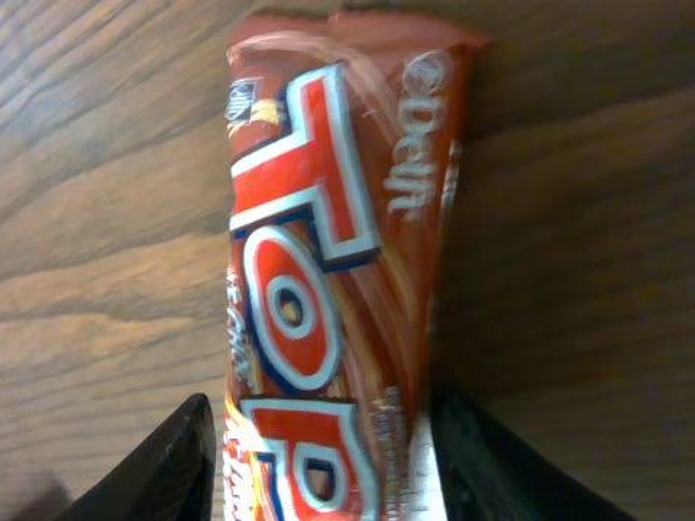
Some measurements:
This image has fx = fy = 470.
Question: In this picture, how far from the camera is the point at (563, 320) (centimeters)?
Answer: About 8.6 centimeters from the camera.

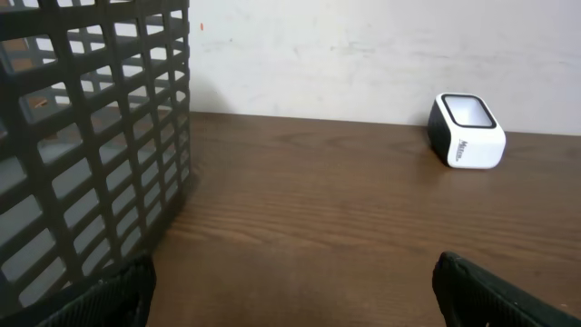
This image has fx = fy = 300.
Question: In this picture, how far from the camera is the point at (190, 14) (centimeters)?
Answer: About 52.9 centimeters from the camera.

